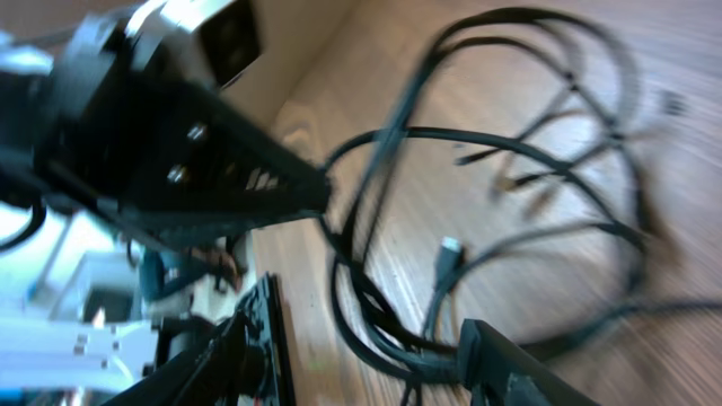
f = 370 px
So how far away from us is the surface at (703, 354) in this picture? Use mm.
about 203 millimetres
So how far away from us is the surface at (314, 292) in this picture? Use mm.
about 493 millimetres
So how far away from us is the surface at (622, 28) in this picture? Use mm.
about 301 millimetres
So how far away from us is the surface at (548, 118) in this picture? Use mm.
about 322 millimetres
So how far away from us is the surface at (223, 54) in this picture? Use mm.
about 198 millimetres
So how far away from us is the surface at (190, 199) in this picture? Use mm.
about 145 millimetres
